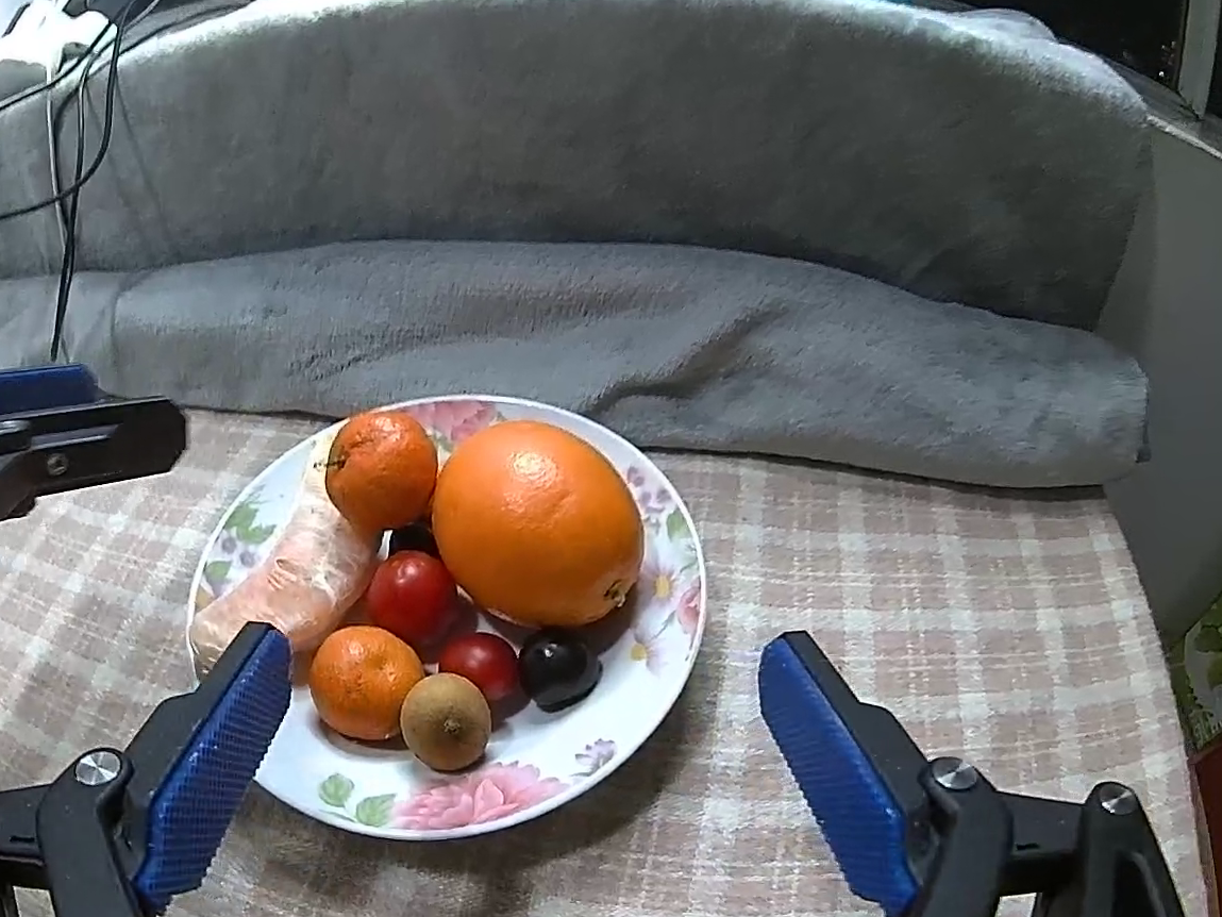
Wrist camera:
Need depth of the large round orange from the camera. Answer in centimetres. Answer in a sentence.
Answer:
In camera coordinates, the large round orange has a depth of 19.0cm.
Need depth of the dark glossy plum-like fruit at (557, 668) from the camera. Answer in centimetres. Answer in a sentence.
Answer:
In camera coordinates, the dark glossy plum-like fruit at (557, 668) has a depth of 19.3cm.
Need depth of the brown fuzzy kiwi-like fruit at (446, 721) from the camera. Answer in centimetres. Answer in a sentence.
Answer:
In camera coordinates, the brown fuzzy kiwi-like fruit at (446, 721) has a depth of 16.9cm.
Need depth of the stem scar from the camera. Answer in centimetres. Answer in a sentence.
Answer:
In camera coordinates, the stem scar has a depth of 21.5cm.
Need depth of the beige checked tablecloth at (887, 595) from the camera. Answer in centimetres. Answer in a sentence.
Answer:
In camera coordinates, the beige checked tablecloth has a depth of 22.8cm.
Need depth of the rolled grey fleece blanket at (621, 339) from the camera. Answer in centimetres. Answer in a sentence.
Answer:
In camera coordinates, the rolled grey fleece blanket has a depth of 28.2cm.
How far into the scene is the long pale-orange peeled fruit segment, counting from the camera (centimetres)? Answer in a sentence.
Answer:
The z-distance from the camera to the long pale-orange peeled fruit segment is 21.1cm.
